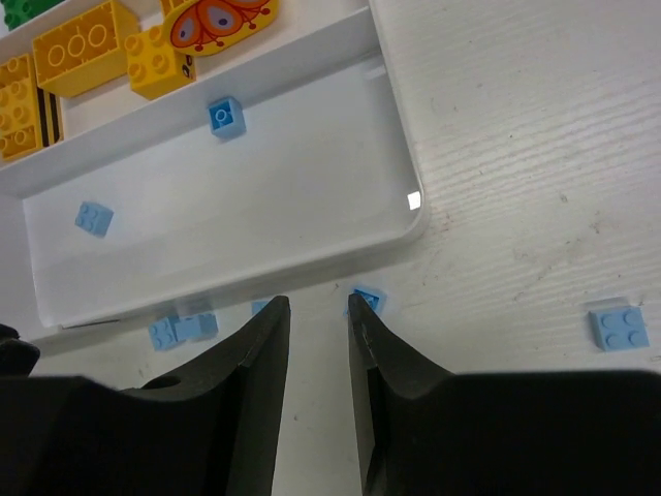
<question>How far away from the viewer does the spot at pixel <48, 219> sit? Roughly is fine.</question>
<answer>approximately 0.27 meters</answer>
<question>How far away does the spot at pixel <229, 166> sit from the point where this was shot? Roughly is fine.</question>
<answer>approximately 0.23 meters</answer>
<question>Which object has the greater depth, the spot at pixel <568, 168> or the spot at pixel <238, 94>?</question>
<answer>the spot at pixel <238, 94></answer>
<question>Guess how far the spot at pixel <374, 142> is from the lens. Roughly is fine.</question>
<answer>approximately 0.20 meters</answer>
<question>Depth reading at the spot at pixel <637, 353>? Roughly is fine.</question>
<answer>approximately 0.17 meters</answer>
<question>Less than 0.41 meters from the camera: is that where the spot at pixel <375, 34> is? (yes/no)</question>
<answer>yes</answer>
<question>How far is the spot at pixel <238, 94> to the spot at pixel <375, 34>? Roughly is fine.</question>
<answer>approximately 0.08 meters</answer>
<question>how far away is the spot at pixel <374, 142> from the spot at pixel <637, 353>
Roughly is fine.</question>
<answer>approximately 0.15 meters</answer>
